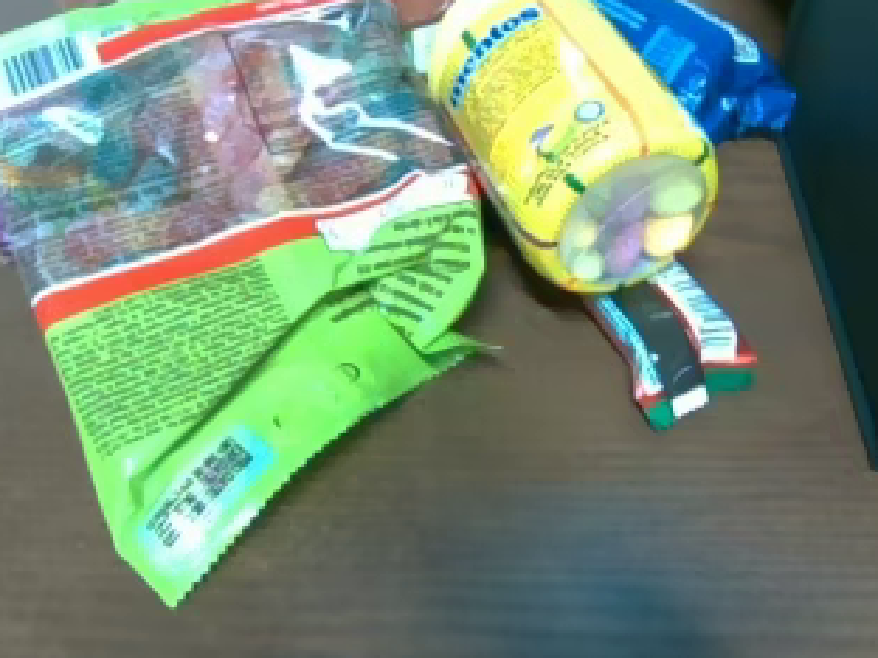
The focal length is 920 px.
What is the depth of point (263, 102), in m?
0.263
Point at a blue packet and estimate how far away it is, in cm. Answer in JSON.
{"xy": [710, 63], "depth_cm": 30.7}
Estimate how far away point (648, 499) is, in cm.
24.7
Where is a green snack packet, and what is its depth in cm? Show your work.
Pixel: (347, 364)
Opposite edges: (117, 541), (381, 317)
Size in pixels = sqrt((381 - 117)^2 + (541 - 317)^2) = 346 px
Actual size: about 9.2 cm
Distance = focal length * actual size / size in pixels = 920 * 9.2 / 346 = 24.5 cm
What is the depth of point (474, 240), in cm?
26.0
